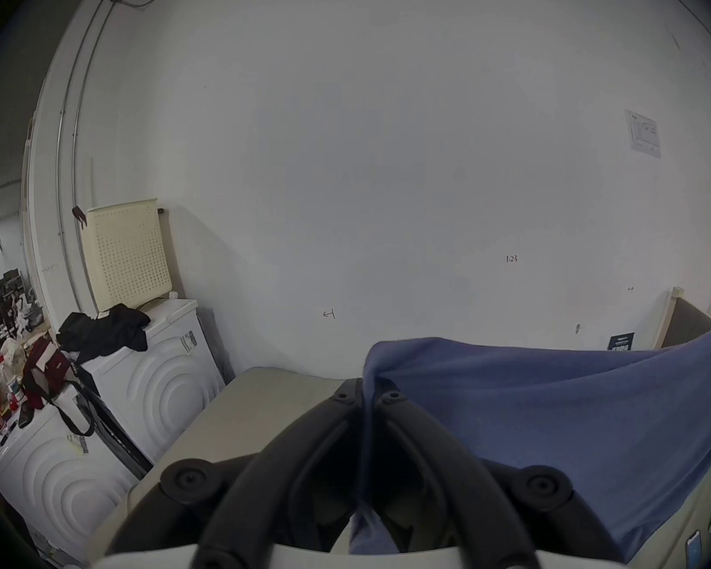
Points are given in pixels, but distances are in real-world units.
Length of the straight line joining pixel (393, 285) and pixel (478, 130)? -> 571 millimeters
Which of pixel (370, 335) and pixel (478, 130) is at the greater distance from the camera? -> Pixel (370, 335)
Pixel (244, 299) and pixel (444, 247): distance? -> 824 millimeters
How distant is pixel (428, 241) from pixel (370, 335)? -> 401 millimeters
Check if pixel (244, 299) is closer to camera than pixel (393, 285). Answer yes or no. -> No
Please report the distance between the lens and pixel (561, 253). -> 632 millimeters
Please report the distance between the lens and pixel (428, 241). -> 741 millimeters
